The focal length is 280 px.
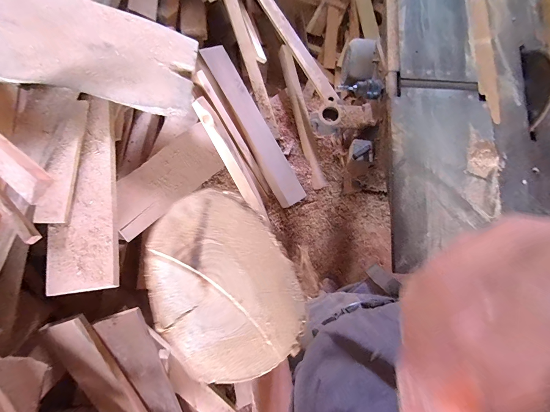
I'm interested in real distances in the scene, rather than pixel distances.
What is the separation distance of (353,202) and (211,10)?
3.727 feet

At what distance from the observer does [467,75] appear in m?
0.75

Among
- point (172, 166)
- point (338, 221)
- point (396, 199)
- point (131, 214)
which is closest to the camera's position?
point (396, 199)

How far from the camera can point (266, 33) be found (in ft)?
4.93

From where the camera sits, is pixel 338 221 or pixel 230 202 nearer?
pixel 230 202

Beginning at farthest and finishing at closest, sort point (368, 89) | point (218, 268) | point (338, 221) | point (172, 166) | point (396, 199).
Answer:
point (338, 221) > point (172, 166) > point (368, 89) > point (396, 199) > point (218, 268)

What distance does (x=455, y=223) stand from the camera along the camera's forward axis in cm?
66.5

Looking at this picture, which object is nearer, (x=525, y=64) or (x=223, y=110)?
(x=525, y=64)

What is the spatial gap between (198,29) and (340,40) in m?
0.78

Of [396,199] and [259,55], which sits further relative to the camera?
[259,55]

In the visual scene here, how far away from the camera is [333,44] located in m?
1.54

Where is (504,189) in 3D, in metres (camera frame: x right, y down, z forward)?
(0.570, -0.042, 0.693)

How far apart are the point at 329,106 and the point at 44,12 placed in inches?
36.19

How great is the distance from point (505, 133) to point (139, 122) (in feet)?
3.94

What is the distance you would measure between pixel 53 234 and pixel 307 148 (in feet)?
3.35

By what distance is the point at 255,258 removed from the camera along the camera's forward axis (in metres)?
0.17

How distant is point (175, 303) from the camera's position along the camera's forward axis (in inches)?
6.42

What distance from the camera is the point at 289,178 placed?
124.2 cm

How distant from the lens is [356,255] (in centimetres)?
127.1

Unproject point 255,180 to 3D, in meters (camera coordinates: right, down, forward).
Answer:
(-0.086, -0.109, 1.204)

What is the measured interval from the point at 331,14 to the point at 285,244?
1321mm

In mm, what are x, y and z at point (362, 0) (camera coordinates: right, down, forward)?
(489, -1156, 1567)

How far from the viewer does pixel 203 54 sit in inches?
44.58
